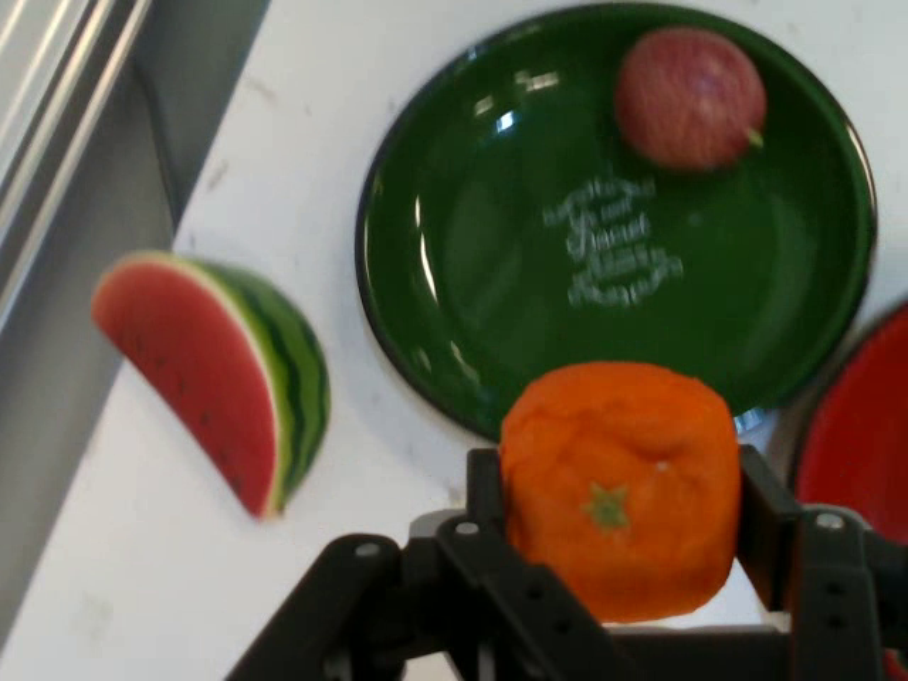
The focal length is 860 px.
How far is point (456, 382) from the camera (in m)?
0.382
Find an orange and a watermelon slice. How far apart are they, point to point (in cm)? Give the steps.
Orange: at (623, 490), depth: about 15.7 cm
Watermelon slice: at (214, 375), depth: about 38.3 cm
Offset across the image: about 13.8 cm
Depth offset = 38.3 - 15.7 = 22.6 cm
Total distance = sqrt(offset across the image^2 + depth offset^2) = sqrt(13.8^2 + 22.6^2) = 26.5 cm
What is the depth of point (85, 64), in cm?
50.7
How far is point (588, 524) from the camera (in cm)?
15.7
